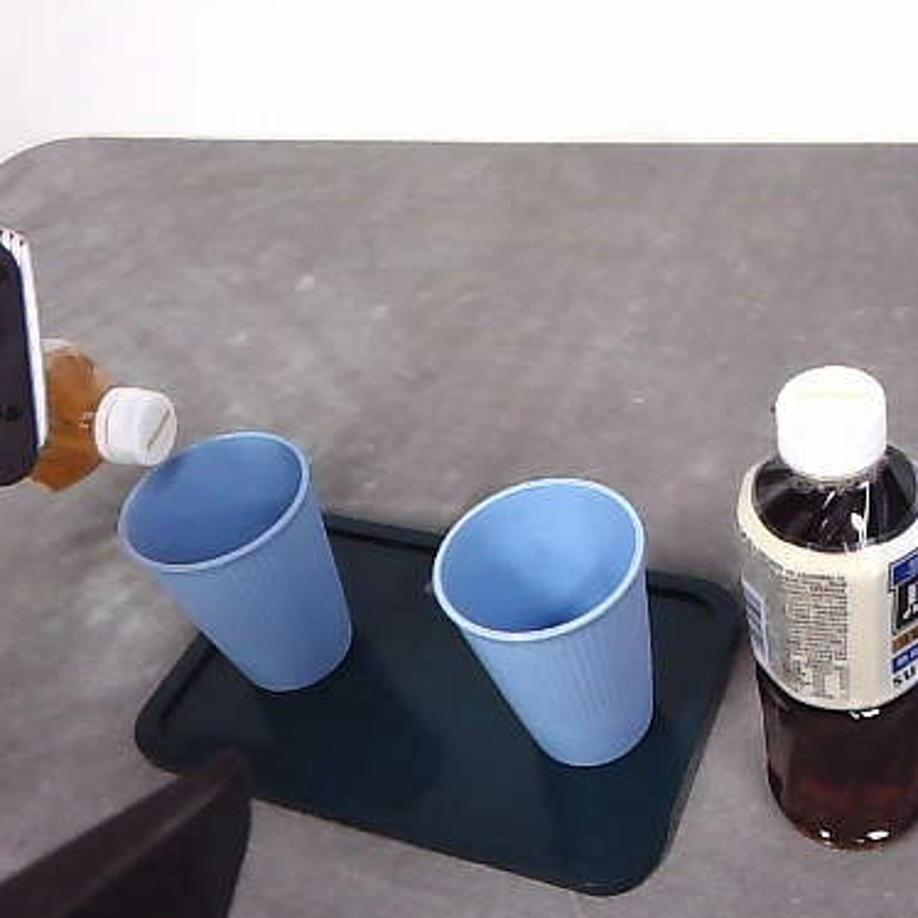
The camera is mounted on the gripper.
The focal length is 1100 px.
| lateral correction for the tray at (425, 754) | Left |
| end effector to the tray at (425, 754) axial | 31.5 cm |
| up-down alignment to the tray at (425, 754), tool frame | Down by 20.2 cm |
